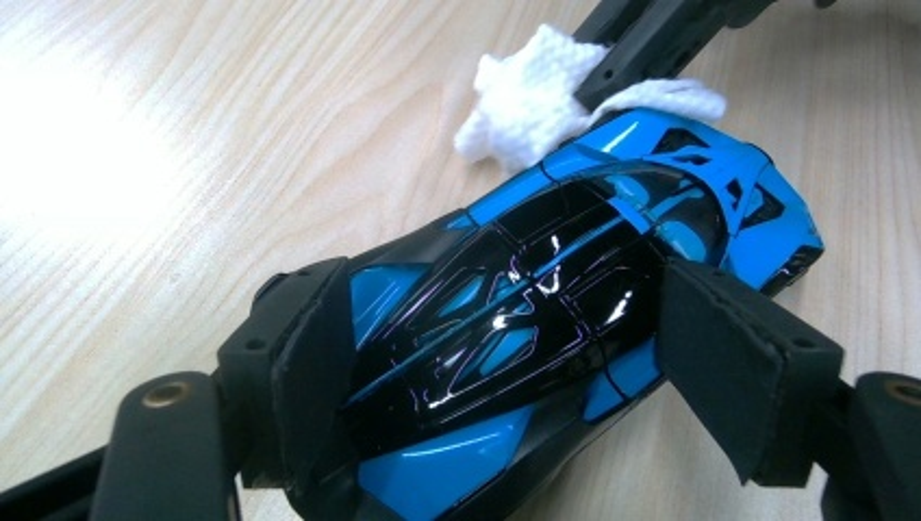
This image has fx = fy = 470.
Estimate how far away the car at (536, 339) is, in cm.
9.5
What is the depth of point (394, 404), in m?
0.083
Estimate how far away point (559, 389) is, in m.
0.085
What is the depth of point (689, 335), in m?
0.081
